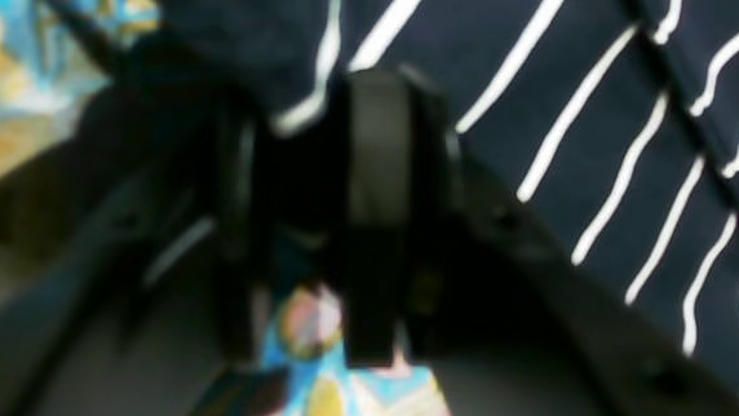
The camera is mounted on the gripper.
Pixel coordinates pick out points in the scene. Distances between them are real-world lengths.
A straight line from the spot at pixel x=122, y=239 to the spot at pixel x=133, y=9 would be 1.5 in long.
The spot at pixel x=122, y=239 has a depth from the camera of 3.2 in.
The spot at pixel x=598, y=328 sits 2.8 in from the camera.
